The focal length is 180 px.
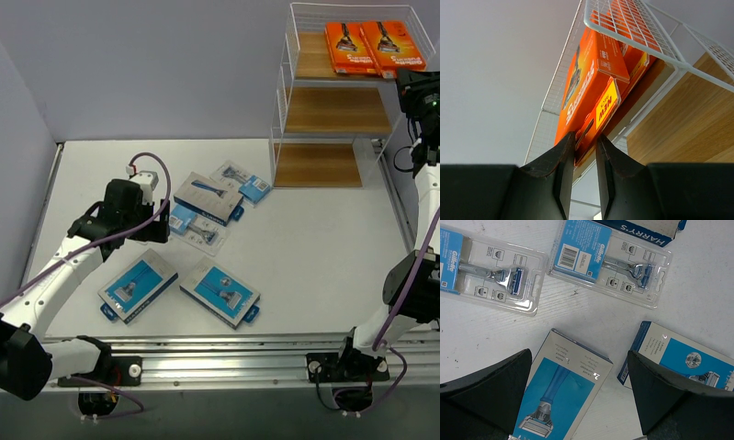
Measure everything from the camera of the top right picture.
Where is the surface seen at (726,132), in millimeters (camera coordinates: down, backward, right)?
(31, -238, 188)

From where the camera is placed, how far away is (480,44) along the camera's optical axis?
0.34m

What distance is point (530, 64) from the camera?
0.37m

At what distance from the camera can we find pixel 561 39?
0.34m

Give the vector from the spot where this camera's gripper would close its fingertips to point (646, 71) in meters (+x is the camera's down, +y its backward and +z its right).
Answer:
(-0.051, -0.005, 0.055)

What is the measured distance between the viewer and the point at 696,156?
0.886 ft

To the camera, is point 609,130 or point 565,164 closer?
point 565,164

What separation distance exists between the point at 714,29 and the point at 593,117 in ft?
1.08

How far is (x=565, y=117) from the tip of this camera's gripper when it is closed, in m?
0.03

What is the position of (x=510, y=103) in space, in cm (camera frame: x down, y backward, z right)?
(-1.4, -44.6, -18.6)

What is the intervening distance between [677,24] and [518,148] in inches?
21.02

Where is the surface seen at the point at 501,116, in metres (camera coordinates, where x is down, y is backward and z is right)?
(0.018, -0.474, -0.224)

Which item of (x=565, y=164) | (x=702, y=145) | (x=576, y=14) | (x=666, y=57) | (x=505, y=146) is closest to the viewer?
(x=565, y=164)

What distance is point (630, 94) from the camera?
0.561 ft

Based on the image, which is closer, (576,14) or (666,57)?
(666,57)

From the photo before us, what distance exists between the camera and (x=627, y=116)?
170mm

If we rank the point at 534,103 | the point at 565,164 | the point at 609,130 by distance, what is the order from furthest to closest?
the point at 534,103
the point at 609,130
the point at 565,164

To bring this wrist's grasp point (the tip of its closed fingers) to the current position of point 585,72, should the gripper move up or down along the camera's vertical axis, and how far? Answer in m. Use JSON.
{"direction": "up", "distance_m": 0.048}

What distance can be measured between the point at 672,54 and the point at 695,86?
8.30 inches

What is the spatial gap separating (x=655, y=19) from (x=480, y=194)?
0.22 m

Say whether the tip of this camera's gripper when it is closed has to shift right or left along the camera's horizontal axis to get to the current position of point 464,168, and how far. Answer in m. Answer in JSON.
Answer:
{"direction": "left", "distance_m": 0.020}

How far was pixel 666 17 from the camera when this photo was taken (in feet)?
1.00

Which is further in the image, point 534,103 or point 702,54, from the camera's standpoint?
point 534,103

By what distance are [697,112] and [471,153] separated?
2.133 feet

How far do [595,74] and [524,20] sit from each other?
26.4cm

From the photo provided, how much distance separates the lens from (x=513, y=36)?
333mm

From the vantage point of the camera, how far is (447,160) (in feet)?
2.06
